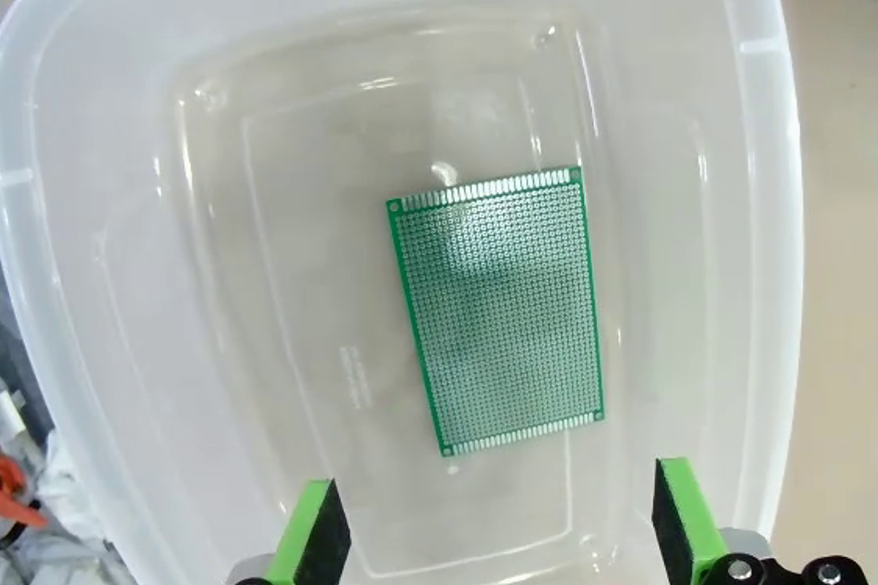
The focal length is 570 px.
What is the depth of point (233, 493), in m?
0.250
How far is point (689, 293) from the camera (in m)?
0.197
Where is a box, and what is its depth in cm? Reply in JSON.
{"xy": [766, 174], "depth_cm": 14.0}
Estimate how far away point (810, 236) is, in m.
0.261
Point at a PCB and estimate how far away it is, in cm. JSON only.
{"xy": [500, 313], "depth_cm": 24.2}
